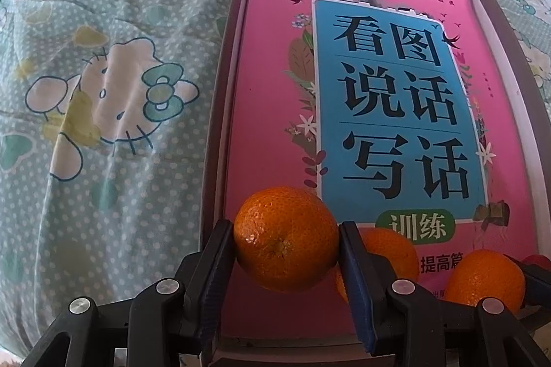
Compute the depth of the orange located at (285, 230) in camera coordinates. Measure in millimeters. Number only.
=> 101
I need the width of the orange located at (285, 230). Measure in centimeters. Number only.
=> 4
